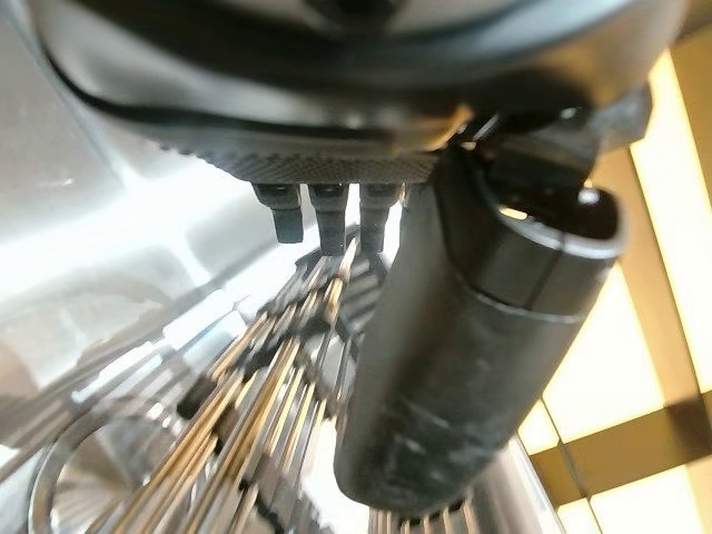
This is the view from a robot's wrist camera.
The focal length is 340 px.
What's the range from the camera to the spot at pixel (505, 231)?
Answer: 5 centimetres
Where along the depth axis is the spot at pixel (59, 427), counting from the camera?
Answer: 22 centimetres
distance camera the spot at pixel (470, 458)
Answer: 7 centimetres
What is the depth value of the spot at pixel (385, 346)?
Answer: 7 centimetres
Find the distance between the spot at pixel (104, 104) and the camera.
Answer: 5 centimetres
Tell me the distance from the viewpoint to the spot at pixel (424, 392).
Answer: 6 centimetres
